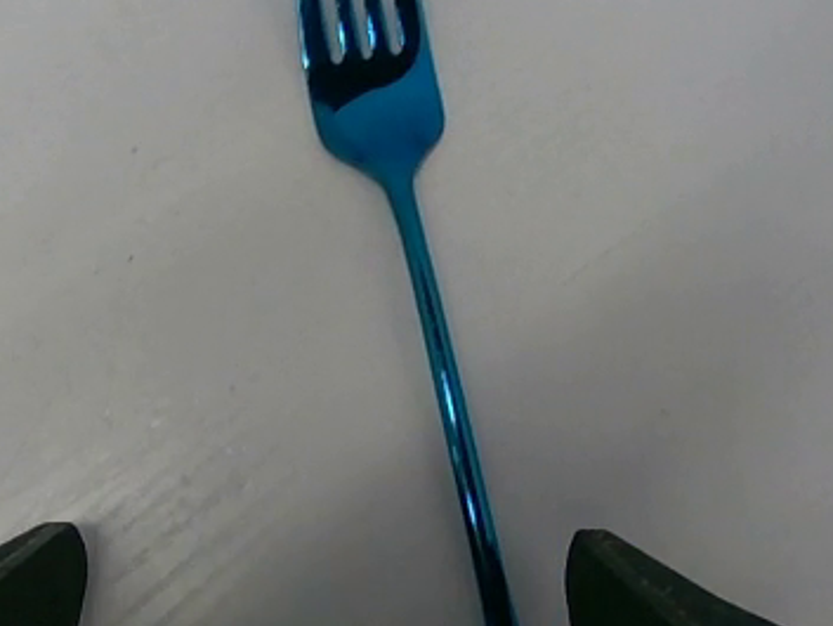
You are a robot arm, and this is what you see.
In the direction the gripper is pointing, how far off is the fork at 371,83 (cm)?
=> Something like 6.8 centimetres.
